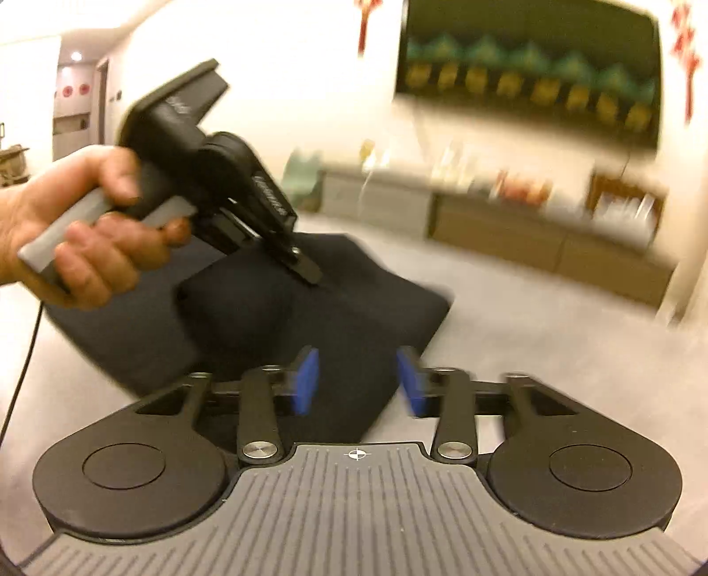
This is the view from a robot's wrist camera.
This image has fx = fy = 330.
Check which of the spot at (x=155, y=40) and the dark screen near (x=531, y=71) is farther from the camera.

The spot at (x=155, y=40)

distance camera the spot at (x=639, y=264)
Report lengths in meters.

1.01m

What distance separates the spot at (x=259, y=36) from the camera? Report lengths in meters.

1.76m

Is the spot at (x=387, y=127) farther from the camera than the long low cabinet near (x=531, y=231)? Yes or no?

Yes

How far from the camera would you say the spot at (x=352, y=21) is? Report lengths in meters.

1.50m

The dark screen near (x=531, y=71) is how far from the long low cabinet near (x=531, y=231)? Report lengths in meters.

0.78m

The spot at (x=523, y=127) closer than 3m to the lens? Yes or no?

Yes

What's the distance to the spot at (x=621, y=116) from the camera position? Report lengths in meters.

1.02m

